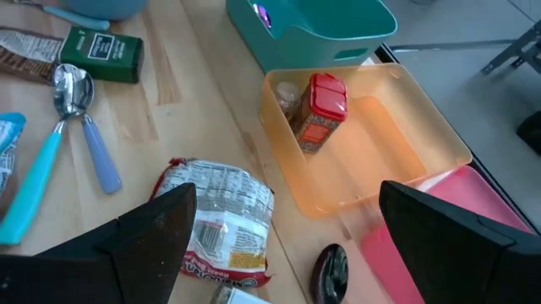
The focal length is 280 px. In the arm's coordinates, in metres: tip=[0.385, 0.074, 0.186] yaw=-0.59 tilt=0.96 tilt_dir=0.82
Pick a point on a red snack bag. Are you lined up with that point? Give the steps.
Red snack bag: at (224, 257)
Going straight down, the gripper lands at: (239, 272)
Gap right in the image ≈ -0.015 m
Gap up in the image ≈ 0.010 m
Image right, in the arm's axes = (cos(yaw), sin(yaw)) = (cos(-0.59), sin(-0.59)) = (0.831, -0.556)
Image up, in the arm's axes = (-sin(yaw), cos(yaw)) = (0.556, 0.831)
Move = gap right * image right + gap up * image up = -0.015 * (0.831, -0.556) + 0.010 * (0.556, 0.831) = (-0.007, 0.017) m
New position = tip + move = (0.385, 0.074) + (-0.007, 0.017) = (0.378, 0.091) m
Length of the move = sqrt((-0.007)^2 + 0.017^2) = 0.018 m
Lined up (within 0.02 m)? 0.018 < 0.02, so yes
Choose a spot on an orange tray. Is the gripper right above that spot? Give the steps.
Orange tray: at (395, 143)
Going straight down, the gripper lands at: (239, 272)
Gap right in the image ≈ 0.241 m
Gap up in the image ≈ 0.207 m
Image right, in the arm's axes = (cos(yaw), sin(yaw)) = (cos(-0.59), sin(-0.59)) = (0.831, -0.556)
Image up, in the arm's axes = (-sin(yaw), cos(yaw)) = (0.556, 0.831)
Move = gap right * image right + gap up * image up = 0.241 * (0.831, -0.556) + 0.207 * (0.556, 0.831) = (0.315, 0.038) m
New position = tip + move = (0.385, 0.074) + (0.315, 0.038) = (0.700, 0.112) m
Length of the move = sqrt(0.315^2 + 0.038^2) = 0.317 m
Lined up (within 0.02 m)? 0.317 >= 0.02, so no
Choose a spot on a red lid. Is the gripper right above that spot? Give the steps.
Red lid: at (327, 88)
Going straight down, the gripper lands at: (239, 272)
Gap right in the image ≈ 0.086 m
Gap up in the image ≈ 0.200 m
Image right, in the arm's axes = (cos(yaw), sin(yaw)) = (cos(-0.59), sin(-0.59)) = (0.831, -0.556)
Image up, in the arm's axes = (-sin(yaw), cos(yaw)) = (0.556, 0.831)
Move = gap right * image right + gap up * image up = 0.086 * (0.831, -0.556) + 0.200 * (0.556, 0.831) = (0.183, 0.118) m
New position = tip + move = (0.385, 0.074) + (0.183, 0.118) = (0.568, 0.192) m
Length of the move = sqrt(0.183^2 + 0.118^2) = 0.218 m
Lined up (within 0.02 m)? 0.218 >= 0.02, so no
